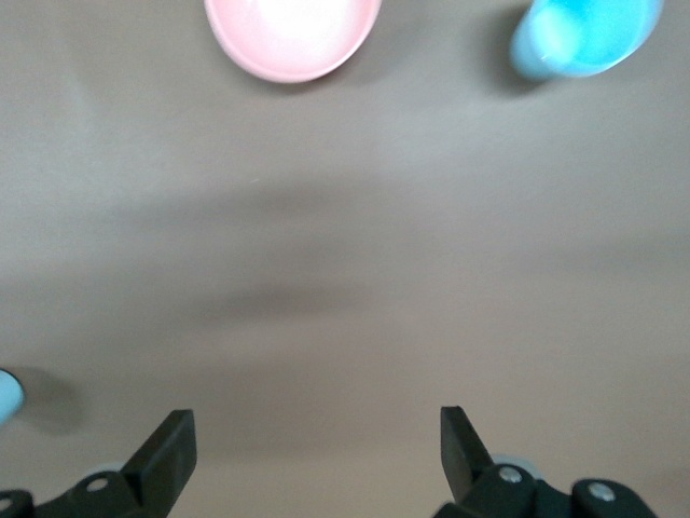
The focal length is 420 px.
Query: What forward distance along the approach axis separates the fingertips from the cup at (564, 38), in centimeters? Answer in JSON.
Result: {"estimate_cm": 21.1}
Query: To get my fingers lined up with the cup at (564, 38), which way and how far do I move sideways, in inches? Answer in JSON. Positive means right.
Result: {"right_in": 7.7}
